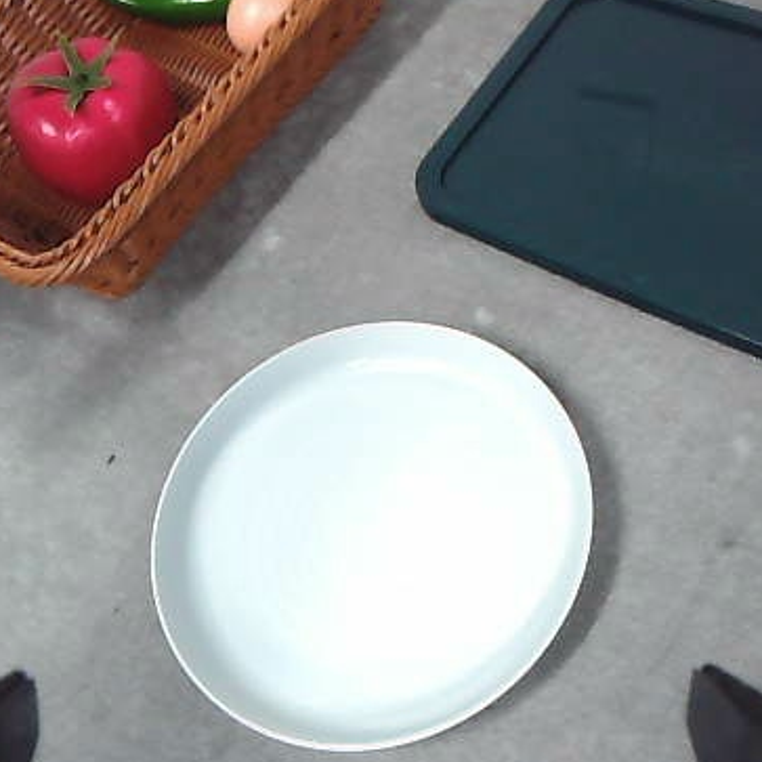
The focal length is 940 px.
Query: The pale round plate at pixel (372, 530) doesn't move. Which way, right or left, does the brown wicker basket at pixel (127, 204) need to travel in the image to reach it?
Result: Right.
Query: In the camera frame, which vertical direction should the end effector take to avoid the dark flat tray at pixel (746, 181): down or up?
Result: Down.
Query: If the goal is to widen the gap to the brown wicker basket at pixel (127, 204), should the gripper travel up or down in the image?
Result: Down.
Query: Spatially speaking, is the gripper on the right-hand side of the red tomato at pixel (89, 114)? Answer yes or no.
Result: Yes.
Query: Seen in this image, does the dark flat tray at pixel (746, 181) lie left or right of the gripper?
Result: Right.
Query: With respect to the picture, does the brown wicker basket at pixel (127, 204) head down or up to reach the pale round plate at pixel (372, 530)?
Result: Down.
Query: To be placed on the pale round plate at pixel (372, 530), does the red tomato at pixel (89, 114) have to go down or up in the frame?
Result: Down.
